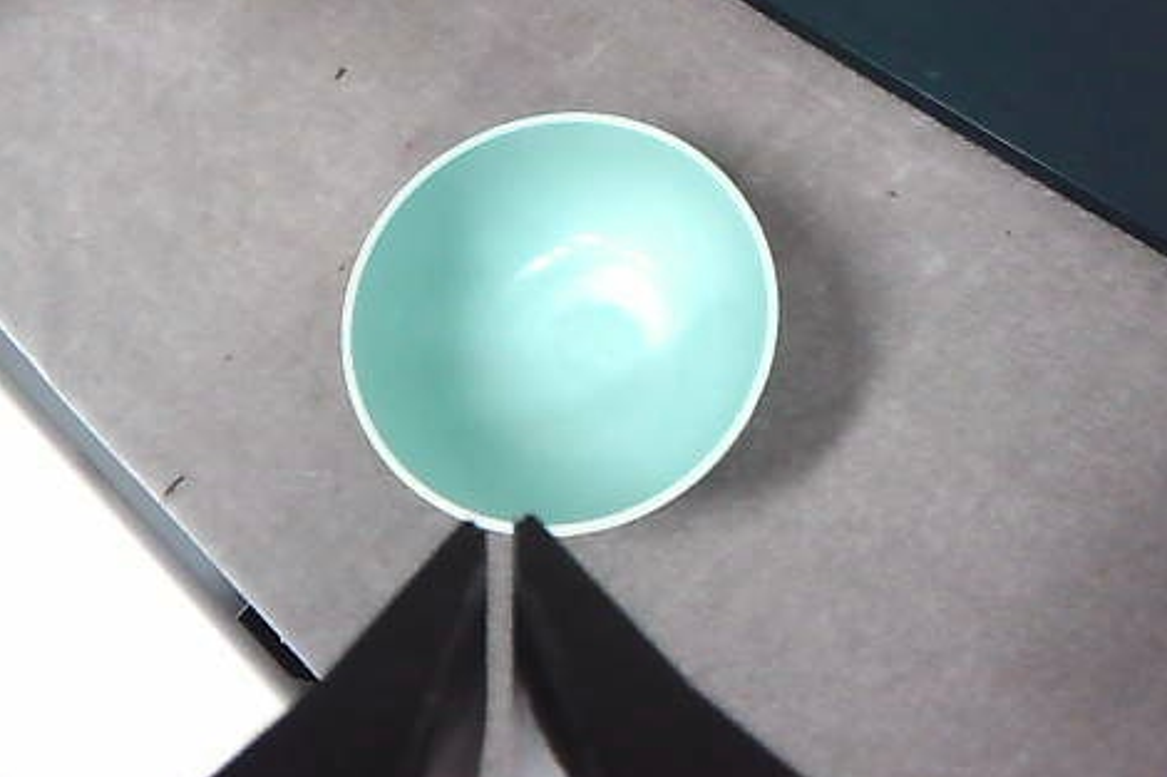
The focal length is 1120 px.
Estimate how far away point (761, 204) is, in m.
0.357
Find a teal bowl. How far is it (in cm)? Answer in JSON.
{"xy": [562, 318], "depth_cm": 36.1}
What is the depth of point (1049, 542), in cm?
30.3
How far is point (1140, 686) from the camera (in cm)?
28.6
